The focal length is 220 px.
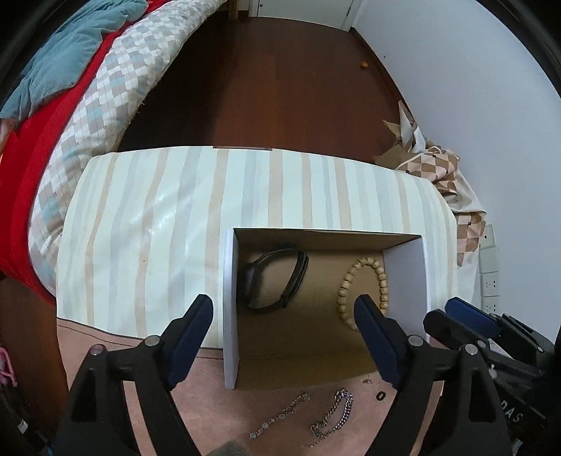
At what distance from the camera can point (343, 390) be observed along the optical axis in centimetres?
19.4

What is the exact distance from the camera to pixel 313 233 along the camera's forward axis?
163 millimetres

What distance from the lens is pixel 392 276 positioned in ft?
0.712

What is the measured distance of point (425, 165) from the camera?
1.733ft

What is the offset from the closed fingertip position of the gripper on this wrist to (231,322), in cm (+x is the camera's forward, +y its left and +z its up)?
(0.7, 3.5, -2.4)

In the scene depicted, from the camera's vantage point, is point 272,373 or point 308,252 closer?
point 272,373

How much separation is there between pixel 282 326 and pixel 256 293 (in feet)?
0.138

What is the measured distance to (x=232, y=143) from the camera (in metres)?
0.739

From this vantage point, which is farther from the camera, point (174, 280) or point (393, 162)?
point (393, 162)

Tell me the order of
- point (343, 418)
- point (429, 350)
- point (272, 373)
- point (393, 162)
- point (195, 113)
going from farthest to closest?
point (195, 113) > point (393, 162) > point (343, 418) > point (272, 373) > point (429, 350)

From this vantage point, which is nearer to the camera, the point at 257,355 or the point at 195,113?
the point at 257,355

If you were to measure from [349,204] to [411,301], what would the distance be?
13.3 cm

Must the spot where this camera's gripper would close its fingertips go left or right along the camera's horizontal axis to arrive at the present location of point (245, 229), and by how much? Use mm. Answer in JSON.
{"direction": "left", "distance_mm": 26}

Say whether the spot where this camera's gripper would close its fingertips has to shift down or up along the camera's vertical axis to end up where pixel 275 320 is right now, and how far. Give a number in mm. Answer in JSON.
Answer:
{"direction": "down", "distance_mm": 47}

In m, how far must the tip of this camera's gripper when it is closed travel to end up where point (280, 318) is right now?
0.087

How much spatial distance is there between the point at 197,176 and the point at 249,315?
162mm

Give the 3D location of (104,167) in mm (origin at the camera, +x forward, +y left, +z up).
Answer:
(208, 245, 97)

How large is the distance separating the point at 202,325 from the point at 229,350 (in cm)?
4.7

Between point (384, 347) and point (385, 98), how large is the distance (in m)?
1.399

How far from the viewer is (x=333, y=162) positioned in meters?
0.258

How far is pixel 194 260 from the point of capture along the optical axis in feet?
0.672

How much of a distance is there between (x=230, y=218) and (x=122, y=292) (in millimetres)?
150

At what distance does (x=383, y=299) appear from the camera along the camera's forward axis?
221 mm

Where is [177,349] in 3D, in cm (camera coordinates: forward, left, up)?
(6.9, 4.1, -4.4)

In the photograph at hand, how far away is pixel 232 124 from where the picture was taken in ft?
2.492

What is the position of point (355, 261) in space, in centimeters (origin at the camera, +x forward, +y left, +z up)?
(22.8, -8.2, -2.6)

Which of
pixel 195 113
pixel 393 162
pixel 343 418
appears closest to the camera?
pixel 343 418
